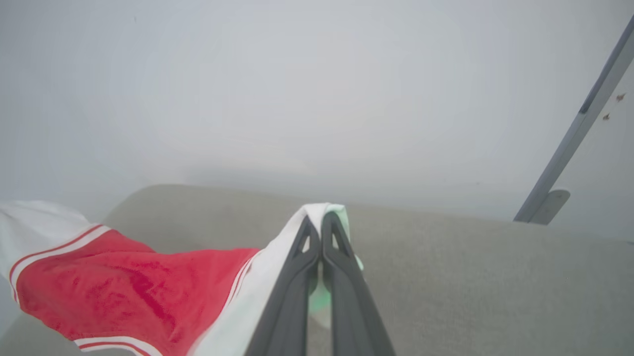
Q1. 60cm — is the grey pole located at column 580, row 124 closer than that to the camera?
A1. yes

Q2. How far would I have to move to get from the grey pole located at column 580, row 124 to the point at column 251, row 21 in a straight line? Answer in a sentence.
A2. Between the grey pole located at column 580, row 124 and the point at column 251, row 21, the distance is 54.3cm.

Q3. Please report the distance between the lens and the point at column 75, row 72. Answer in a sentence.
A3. The point at column 75, row 72 sits 57.0cm from the camera.

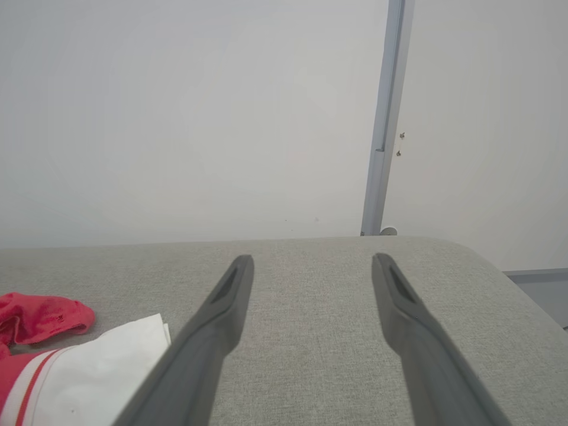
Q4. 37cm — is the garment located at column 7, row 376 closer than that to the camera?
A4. yes

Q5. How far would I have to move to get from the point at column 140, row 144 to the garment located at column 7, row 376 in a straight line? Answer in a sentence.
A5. Between the point at column 140, row 144 and the garment located at column 7, row 376, the distance is 39.5cm.

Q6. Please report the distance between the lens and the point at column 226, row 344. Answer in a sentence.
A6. The point at column 226, row 344 sits 8.4cm from the camera.

